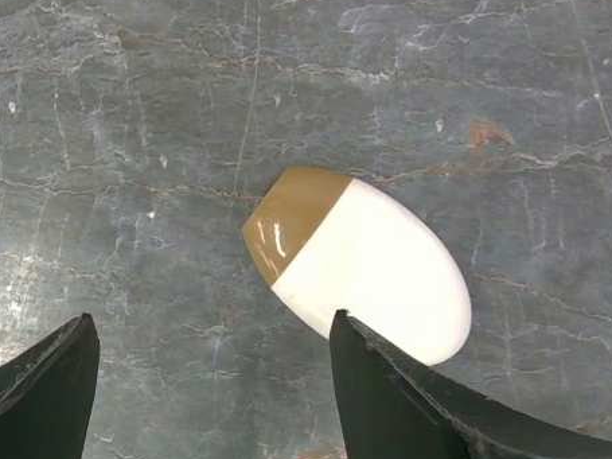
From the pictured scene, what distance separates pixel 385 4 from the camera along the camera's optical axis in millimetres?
278

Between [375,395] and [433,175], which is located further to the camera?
[433,175]

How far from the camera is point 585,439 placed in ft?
0.260

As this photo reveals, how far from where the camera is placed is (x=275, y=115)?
263mm

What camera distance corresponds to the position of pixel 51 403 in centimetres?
10.0

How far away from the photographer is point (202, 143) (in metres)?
0.256

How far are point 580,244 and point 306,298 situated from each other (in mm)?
127

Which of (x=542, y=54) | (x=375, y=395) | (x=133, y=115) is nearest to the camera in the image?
(x=375, y=395)

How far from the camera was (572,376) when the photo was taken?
263mm

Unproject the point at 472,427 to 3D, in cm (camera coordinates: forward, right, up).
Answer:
(8.0, 2.2, -2.6)

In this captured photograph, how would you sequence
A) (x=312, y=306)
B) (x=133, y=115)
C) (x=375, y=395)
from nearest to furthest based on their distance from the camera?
1. (x=375, y=395)
2. (x=312, y=306)
3. (x=133, y=115)

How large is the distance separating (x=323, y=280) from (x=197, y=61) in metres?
0.115

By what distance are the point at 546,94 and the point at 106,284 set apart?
0.699 feet

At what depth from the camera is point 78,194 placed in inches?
9.64

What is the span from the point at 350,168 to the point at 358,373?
0.500 feet

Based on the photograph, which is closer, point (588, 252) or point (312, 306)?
point (312, 306)

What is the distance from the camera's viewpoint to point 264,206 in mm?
235

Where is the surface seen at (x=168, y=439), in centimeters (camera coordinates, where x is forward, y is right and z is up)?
(23.4, -5.8, -8.8)

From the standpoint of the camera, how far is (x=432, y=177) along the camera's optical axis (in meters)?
0.268

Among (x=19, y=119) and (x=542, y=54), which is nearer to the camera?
(x=19, y=119)

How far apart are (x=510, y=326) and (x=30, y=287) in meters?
0.208

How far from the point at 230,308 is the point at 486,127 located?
139 mm

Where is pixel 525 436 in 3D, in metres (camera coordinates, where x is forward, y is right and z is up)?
(0.077, 0.028, -0.026)
